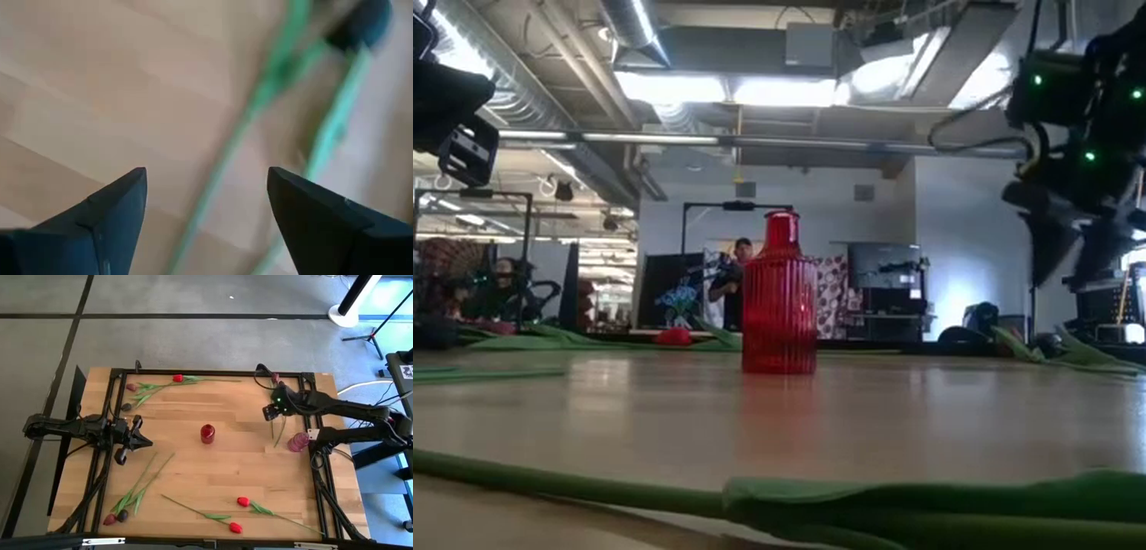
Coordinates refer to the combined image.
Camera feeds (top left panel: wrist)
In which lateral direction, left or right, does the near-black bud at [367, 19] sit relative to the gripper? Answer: It's right for the near-black bud at [367, 19].
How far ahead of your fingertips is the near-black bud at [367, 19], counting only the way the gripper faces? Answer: 0.113 metres in the pointing direction.
